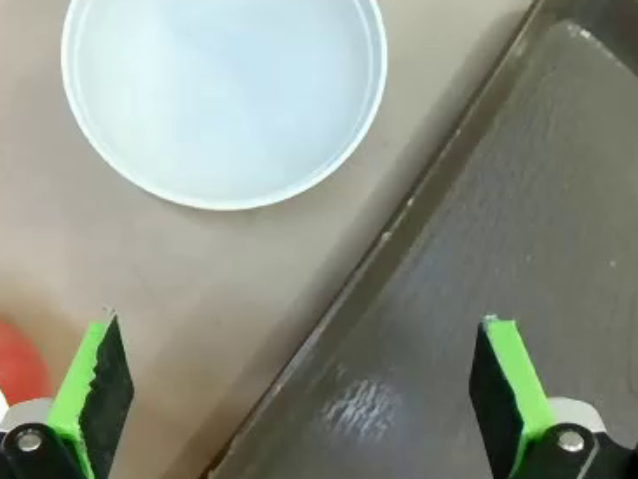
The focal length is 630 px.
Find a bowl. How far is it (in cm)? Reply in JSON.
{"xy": [225, 58], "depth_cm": 25.9}
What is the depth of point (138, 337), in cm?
23.8
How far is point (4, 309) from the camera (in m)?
0.233
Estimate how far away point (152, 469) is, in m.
0.229
